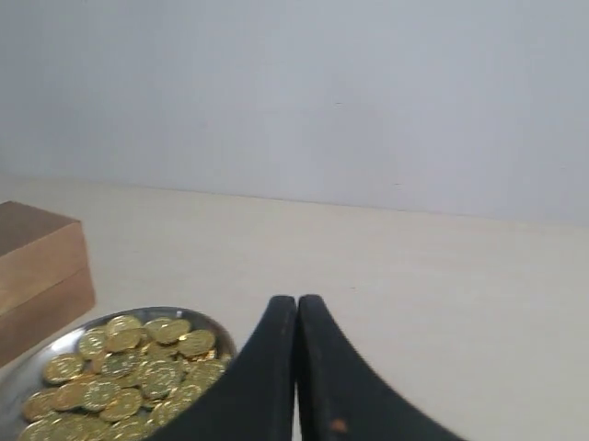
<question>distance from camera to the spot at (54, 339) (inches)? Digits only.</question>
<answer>17.4</answer>
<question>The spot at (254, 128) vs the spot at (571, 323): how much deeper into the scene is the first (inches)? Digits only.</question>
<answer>10.9</answer>
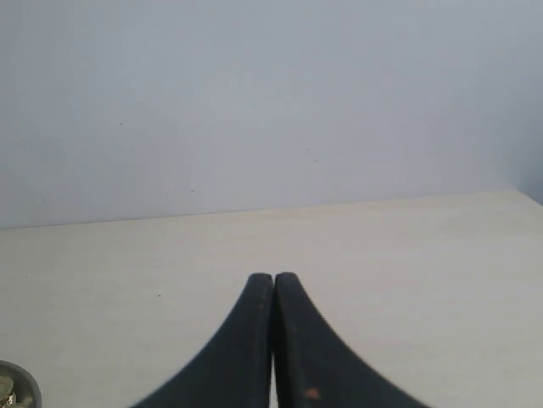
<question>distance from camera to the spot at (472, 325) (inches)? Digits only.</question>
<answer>16.2</answer>
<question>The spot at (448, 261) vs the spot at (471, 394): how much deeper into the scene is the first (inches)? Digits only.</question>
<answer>6.7</answer>
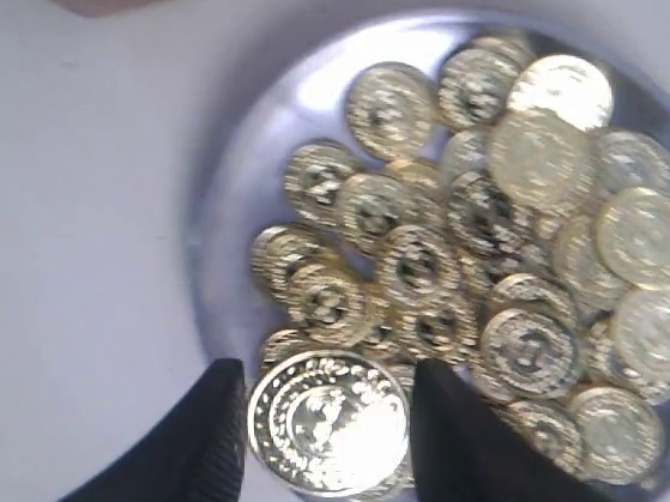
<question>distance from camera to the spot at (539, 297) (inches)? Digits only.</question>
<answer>8.8</answer>
